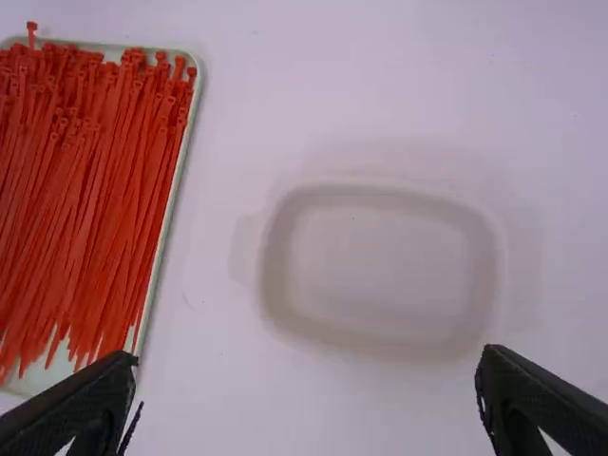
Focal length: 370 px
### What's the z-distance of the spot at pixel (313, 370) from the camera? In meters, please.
Approximately 0.330 m.

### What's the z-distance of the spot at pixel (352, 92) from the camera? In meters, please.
Approximately 0.356 m.

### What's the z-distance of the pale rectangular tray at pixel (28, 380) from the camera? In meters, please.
Approximately 0.375 m.

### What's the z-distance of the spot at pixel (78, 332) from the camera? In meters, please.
Approximately 0.368 m.

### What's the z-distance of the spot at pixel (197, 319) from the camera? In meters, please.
Approximately 0.354 m.

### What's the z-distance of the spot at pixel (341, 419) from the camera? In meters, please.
Approximately 0.320 m.

